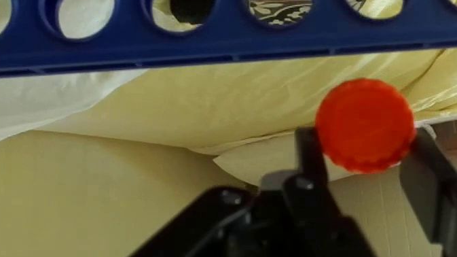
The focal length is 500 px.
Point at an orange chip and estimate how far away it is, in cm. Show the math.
Pixel: (364, 118)
Edges: (319, 140), (411, 111)
Size in the image = √((411 - 319)² + (140 - 111)²) = 96 px
Real size ≈ 3.0 cm
Depth = focal length · real size / size in the image = 500 · 3.0 / 96 = 15.6 cm
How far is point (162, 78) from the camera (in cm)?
102.4
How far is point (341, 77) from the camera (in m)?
1.104
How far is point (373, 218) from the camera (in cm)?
182.6
